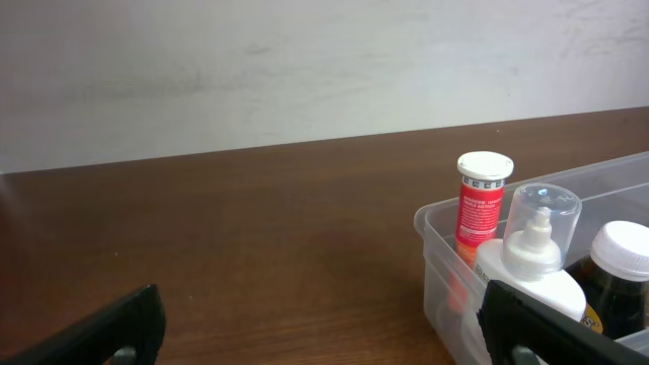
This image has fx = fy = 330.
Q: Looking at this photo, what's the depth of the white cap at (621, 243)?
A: 18.3 cm
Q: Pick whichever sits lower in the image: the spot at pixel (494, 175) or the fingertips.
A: the fingertips
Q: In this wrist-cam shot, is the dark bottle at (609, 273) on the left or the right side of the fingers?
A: right
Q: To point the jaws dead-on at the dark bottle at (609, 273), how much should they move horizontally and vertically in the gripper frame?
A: 16.5 cm to the right and 5.7 cm down
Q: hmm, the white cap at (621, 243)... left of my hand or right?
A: right
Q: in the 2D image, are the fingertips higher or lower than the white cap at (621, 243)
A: lower
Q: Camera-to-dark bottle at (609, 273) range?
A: 18.8 cm
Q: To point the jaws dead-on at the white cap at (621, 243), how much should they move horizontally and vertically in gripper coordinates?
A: 16.6 cm to the right and 3.9 cm down
